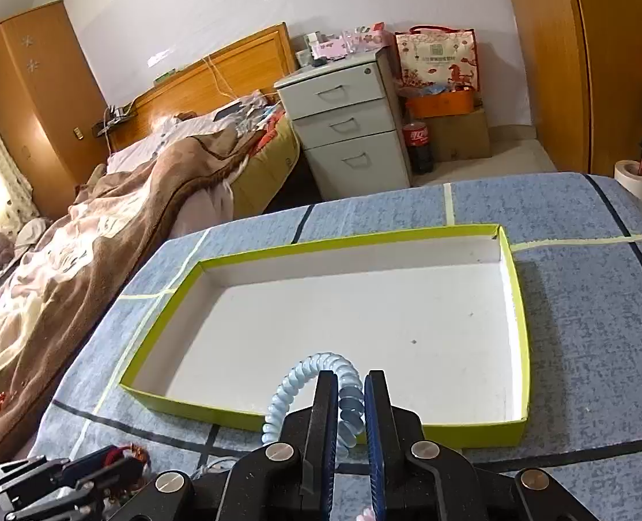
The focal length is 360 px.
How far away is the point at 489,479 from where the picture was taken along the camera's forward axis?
0.061 m

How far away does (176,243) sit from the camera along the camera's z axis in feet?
1.574

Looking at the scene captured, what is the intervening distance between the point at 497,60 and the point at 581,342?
1.622m

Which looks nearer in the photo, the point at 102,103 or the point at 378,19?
the point at 378,19

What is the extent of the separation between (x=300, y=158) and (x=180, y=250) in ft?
3.519

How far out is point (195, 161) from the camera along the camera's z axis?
3.208ft

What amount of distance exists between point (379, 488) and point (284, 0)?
6.185 ft

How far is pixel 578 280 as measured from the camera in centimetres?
19.7

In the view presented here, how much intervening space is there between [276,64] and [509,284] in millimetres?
1648

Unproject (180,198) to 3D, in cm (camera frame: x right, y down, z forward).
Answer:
(-34.2, -15.4, 81.1)

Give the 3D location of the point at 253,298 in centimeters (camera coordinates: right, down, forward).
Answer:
(-6.0, 3.3, 30.8)

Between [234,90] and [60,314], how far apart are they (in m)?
1.422

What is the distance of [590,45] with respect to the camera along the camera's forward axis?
55.9cm

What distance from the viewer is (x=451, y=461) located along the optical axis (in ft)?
0.208

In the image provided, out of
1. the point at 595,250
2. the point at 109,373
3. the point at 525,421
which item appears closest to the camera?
the point at 525,421

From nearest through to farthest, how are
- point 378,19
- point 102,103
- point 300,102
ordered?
point 300,102 < point 378,19 < point 102,103

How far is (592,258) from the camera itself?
0.206 meters

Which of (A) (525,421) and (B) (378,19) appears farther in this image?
(B) (378,19)

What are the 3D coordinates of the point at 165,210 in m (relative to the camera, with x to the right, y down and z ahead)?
(-0.364, -0.121, 0.774)

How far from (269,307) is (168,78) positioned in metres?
1.973

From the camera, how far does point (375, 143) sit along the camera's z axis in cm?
129.2

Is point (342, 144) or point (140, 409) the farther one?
point (342, 144)

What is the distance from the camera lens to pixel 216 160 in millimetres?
1171
